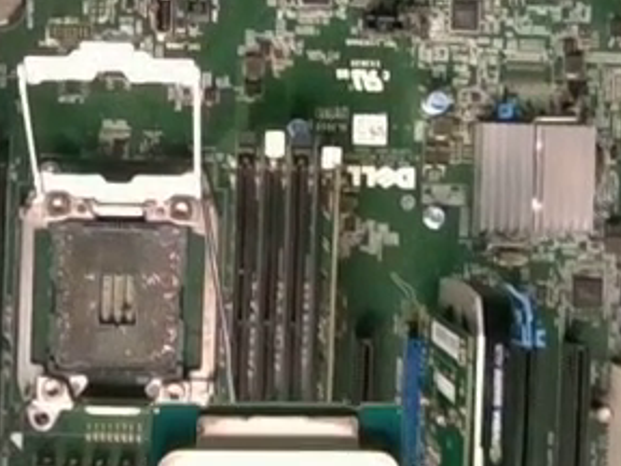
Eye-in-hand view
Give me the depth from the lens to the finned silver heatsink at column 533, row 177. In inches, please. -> Around 13.1 inches.
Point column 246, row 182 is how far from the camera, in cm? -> Around 32.6 centimeters.
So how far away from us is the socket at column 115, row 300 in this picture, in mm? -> Around 326 millimeters.
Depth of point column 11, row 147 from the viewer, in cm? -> Around 31.8 centimeters.
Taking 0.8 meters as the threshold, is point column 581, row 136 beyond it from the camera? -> No.
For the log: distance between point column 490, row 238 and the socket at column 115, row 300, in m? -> Around 0.147 meters.
